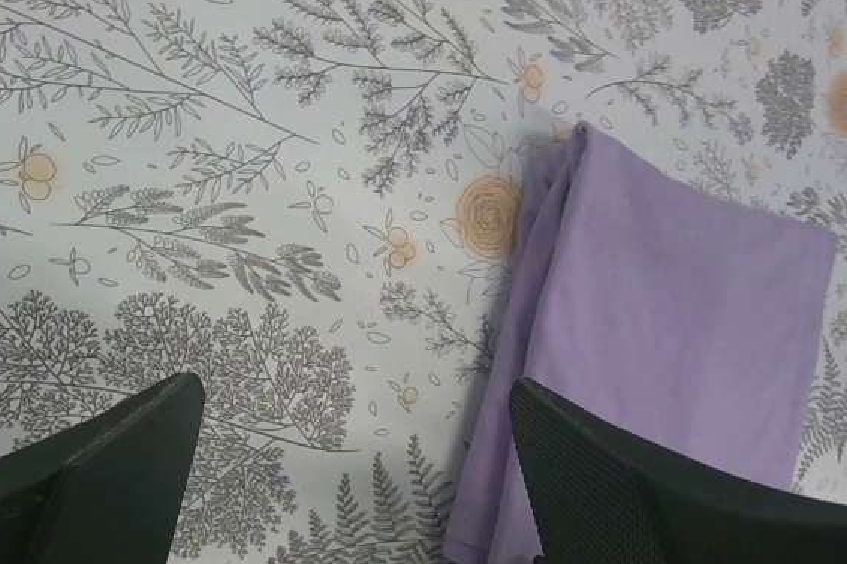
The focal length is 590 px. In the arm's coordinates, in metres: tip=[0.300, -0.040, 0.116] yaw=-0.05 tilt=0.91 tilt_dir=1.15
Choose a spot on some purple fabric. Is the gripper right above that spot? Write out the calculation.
Purple fabric: at (665, 307)
Where the gripper would land: (251, 352)
Gap right in the image: about 0.206 m
Gap up in the image: about 0.017 m
Image right, in the arm's axes = (cos(yaw), sin(yaw)) = (cos(-0.05), sin(-0.05)) = (0.999, -0.050)
Image up, in the arm's axes = (-sin(yaw), cos(yaw)) = (0.050, 0.999)
Move = gap right * image right + gap up * image up = 0.206 * (0.999, -0.050) + 0.017 * (0.050, 0.999) = (0.207, 0.007) m
Goal = tip + move = (0.300, -0.040) + (0.207, 0.007) = (0.507, -0.033) m
Length of the move = sqrt(0.207^2 + 0.007^2) = 0.207 m
Lined up (within 0.02 m)? 0.207 >= 0.02, so no
